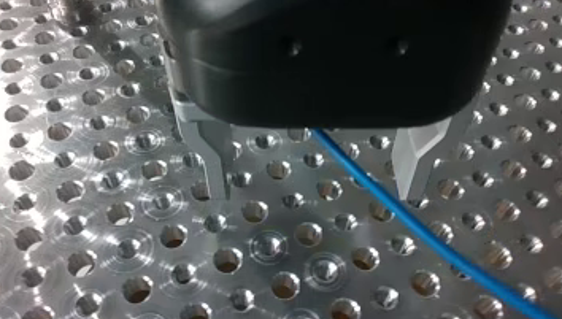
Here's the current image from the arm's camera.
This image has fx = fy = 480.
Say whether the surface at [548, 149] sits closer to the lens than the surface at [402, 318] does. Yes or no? no
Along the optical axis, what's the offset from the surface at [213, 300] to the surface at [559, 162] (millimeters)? 42
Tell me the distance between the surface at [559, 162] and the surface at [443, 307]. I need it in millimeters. 83
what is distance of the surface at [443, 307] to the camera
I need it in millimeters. 150
